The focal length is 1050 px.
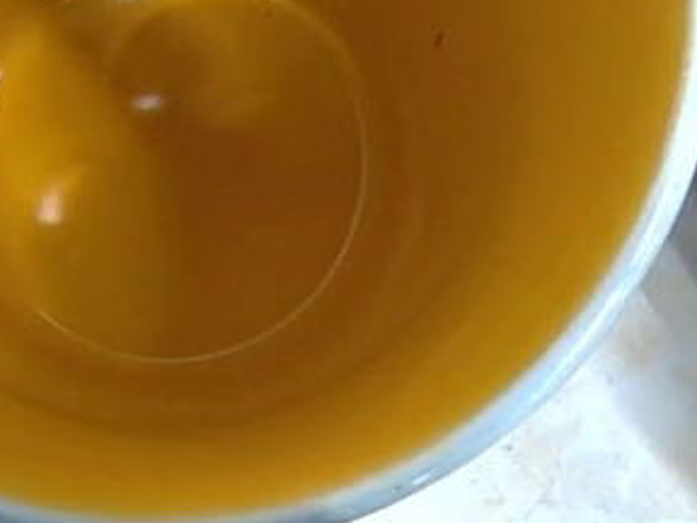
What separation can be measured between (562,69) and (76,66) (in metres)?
0.07

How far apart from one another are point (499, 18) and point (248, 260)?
0.176 feet

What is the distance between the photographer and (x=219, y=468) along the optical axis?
3.58 inches

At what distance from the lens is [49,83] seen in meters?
0.14

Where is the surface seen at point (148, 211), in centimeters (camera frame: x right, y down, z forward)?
(-2.9, -0.7, 14.8)

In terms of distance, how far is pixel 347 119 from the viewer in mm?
150

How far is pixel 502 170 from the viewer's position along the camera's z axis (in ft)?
0.36

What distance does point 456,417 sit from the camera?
83 mm

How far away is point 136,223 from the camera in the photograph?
0.15m

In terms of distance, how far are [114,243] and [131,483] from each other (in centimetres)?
6.8

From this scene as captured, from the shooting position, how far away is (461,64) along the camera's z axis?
122mm

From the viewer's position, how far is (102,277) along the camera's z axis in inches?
5.69

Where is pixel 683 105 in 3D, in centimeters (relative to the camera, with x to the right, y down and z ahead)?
(2.5, -1.2, 8.6)

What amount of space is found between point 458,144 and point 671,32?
0.04 m

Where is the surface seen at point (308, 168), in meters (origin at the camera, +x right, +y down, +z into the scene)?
(-0.006, -0.013, 0.151)

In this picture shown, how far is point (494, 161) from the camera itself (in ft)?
0.37

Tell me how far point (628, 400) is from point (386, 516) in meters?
0.05
